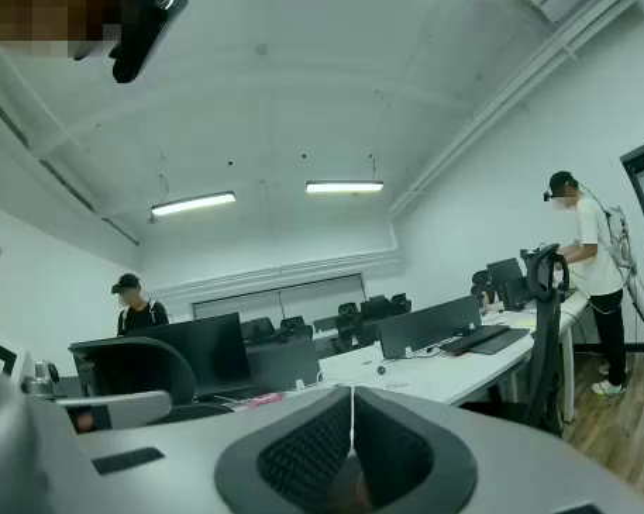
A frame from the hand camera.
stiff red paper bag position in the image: Not visible
more distant: the desks near column 441, row 373 or pixel column 348, row 296: pixel column 348, row 296
pixel column 195, row 185 range from camera (meters): 3.2
